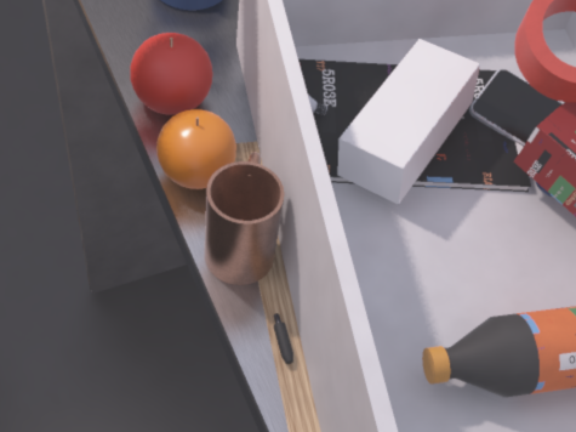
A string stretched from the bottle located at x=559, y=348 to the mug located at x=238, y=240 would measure 0.277 m.
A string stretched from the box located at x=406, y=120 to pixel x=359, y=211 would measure 0.099 m.
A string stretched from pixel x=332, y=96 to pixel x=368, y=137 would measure 0.122 m.
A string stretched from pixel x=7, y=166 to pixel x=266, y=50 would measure 1.355 m.
